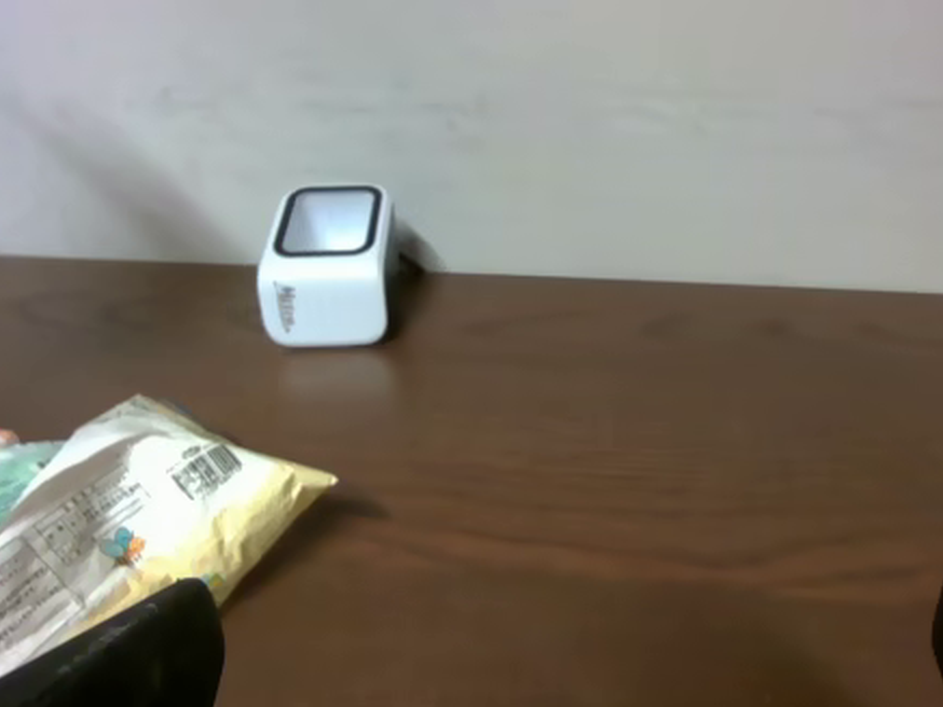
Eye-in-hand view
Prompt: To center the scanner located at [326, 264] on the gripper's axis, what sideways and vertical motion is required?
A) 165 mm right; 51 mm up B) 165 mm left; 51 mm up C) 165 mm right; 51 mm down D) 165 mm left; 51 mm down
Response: D) 165 mm left; 51 mm down

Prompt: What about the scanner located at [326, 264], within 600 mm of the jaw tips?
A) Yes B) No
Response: A) Yes

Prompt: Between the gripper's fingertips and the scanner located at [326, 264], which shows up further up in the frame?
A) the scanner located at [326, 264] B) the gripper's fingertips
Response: A) the scanner located at [326, 264]

